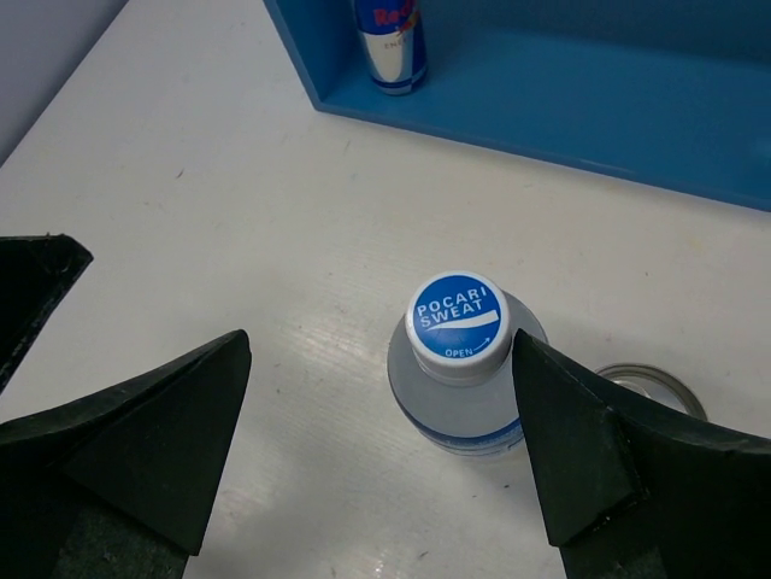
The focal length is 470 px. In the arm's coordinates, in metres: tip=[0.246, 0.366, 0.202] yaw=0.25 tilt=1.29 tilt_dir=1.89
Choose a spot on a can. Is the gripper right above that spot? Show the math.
Can: pixel (389, 24)
Where the gripper would land: (451, 422)
Error right in the picture ~ -0.025 m
Error up in the picture ~ 0.275 m
Picture right, in the arm's axes = (cos(yaw), sin(yaw)) = (cos(0.25), sin(0.25)) = (0.969, 0.247)
Picture up, in the arm's axes = (-sin(yaw), cos(yaw)) = (-0.247, 0.969)
Move = error right * picture right + error up * picture up = -0.025 * (0.969, 0.247) + 0.275 * (-0.247, 0.969) = (-0.092, 0.260) m
New position = tip + move = (0.246, 0.366) + (-0.092, 0.260) = (0.154, 0.626) m
Length of the move = sqrt((-0.092)**2 + 0.260**2) = 0.276 m
Lined up (within 0.02 m)? 0.276 >= 0.02, so no
